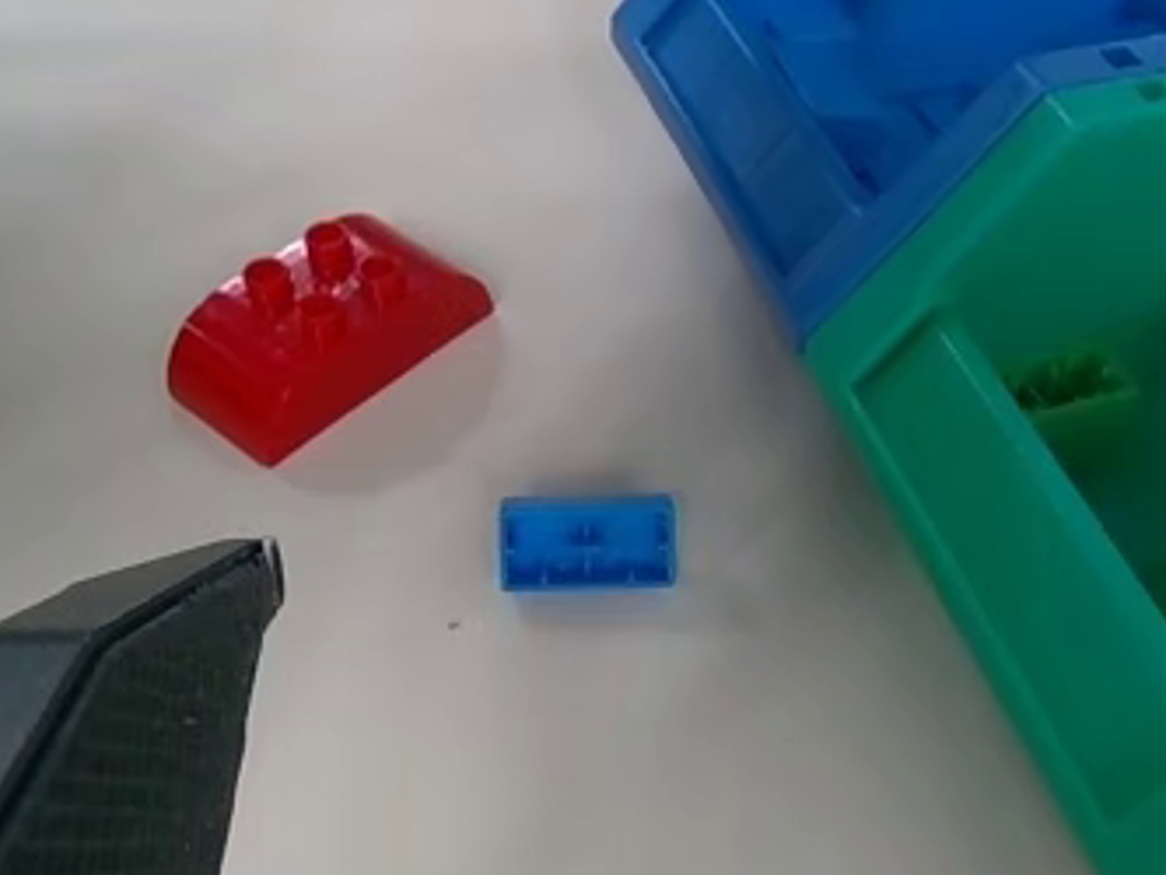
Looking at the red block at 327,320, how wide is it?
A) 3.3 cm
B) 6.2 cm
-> A) 3.3 cm
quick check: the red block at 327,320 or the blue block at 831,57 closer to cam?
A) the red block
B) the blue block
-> A) the red block
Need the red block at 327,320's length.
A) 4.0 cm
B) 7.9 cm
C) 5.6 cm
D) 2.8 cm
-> C) 5.6 cm
